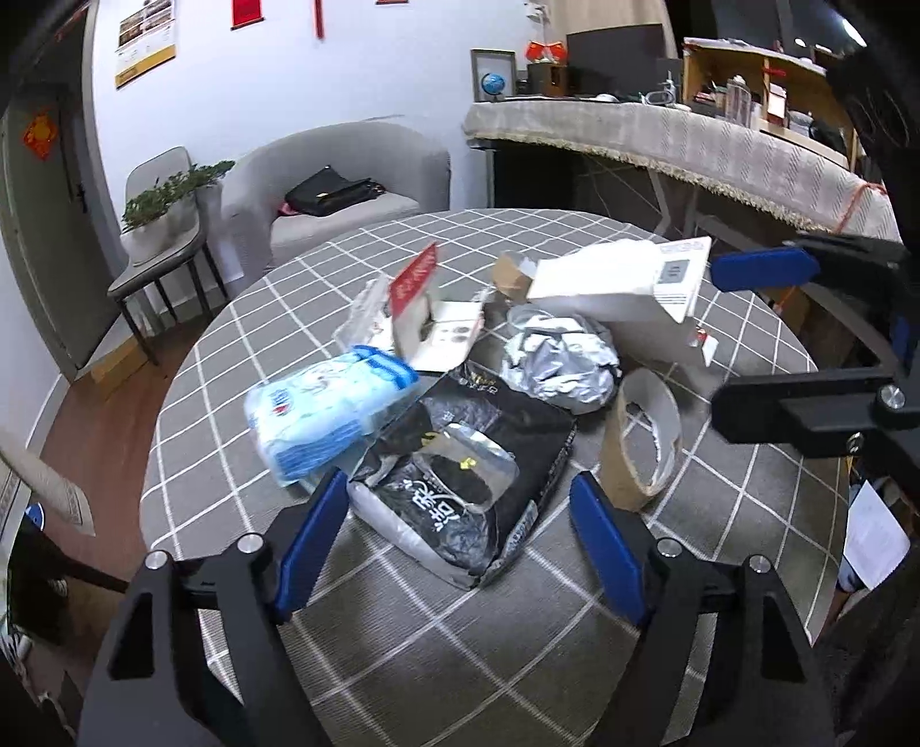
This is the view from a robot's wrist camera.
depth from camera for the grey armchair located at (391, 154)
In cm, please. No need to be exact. ~104cm
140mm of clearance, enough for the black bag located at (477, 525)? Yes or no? Yes
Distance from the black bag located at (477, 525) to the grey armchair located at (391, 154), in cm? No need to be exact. ~128cm
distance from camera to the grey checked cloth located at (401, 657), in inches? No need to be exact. ~3in
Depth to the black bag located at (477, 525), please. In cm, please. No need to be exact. ~10cm
